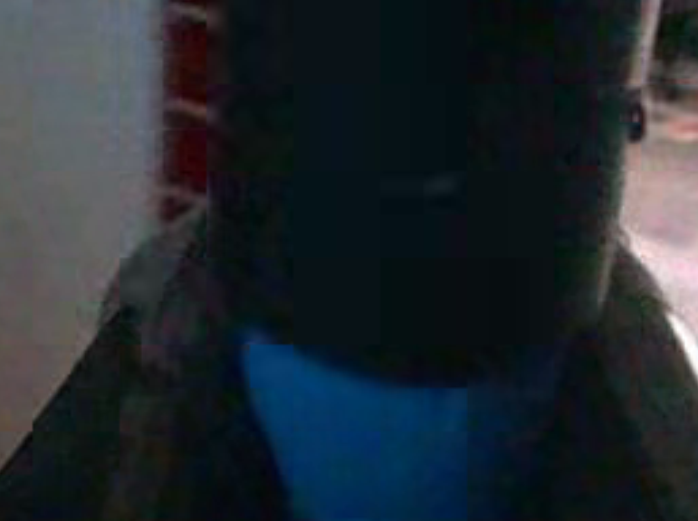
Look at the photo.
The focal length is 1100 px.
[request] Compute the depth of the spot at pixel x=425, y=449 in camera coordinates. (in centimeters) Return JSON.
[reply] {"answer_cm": 6.5}
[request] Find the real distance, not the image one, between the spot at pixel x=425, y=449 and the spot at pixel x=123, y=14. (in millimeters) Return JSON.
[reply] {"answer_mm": 514}
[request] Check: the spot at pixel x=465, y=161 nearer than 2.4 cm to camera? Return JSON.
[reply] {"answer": false}
